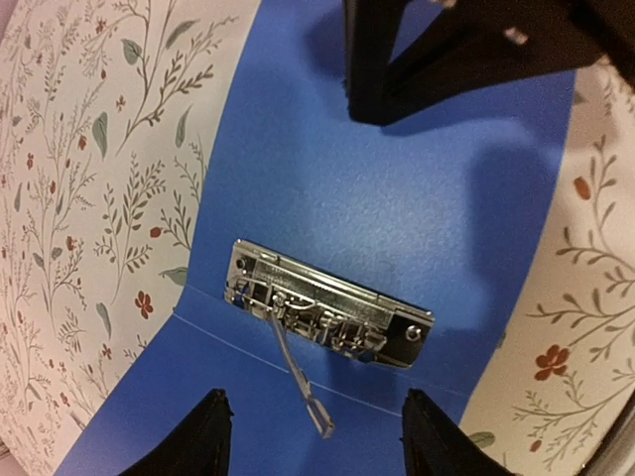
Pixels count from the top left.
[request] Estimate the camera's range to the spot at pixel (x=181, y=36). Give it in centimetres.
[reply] 17.0
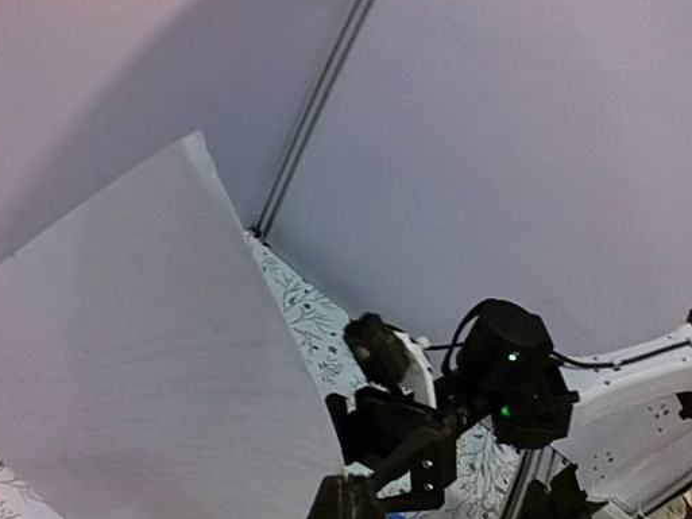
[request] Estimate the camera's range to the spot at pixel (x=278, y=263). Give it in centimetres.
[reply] 91.2
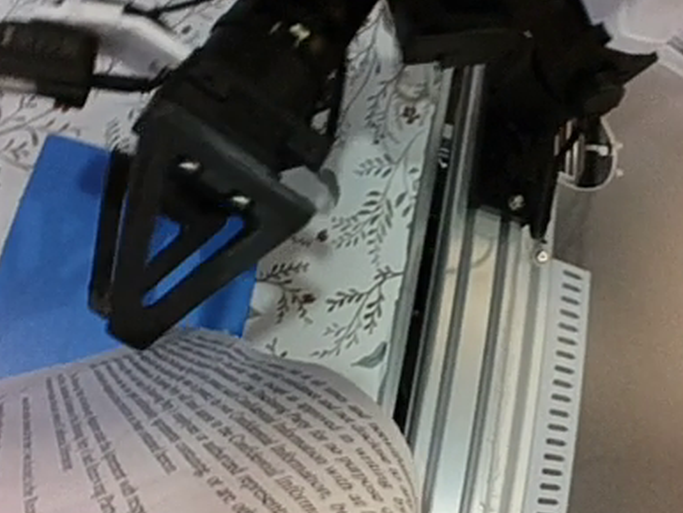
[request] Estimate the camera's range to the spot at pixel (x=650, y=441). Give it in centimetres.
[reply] 43.0
